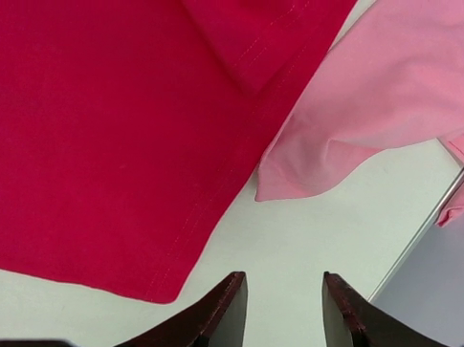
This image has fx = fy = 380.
If the pale pink t-shirt at (410, 86) slid sideways at a constant speed, which way, right or left, would get it out of the photo sooner?
A. right B. left
A

Poking the pale pink t-shirt at (410, 86) so it moves toward the image's vertical centre line: left or right side?
A. right B. left
A

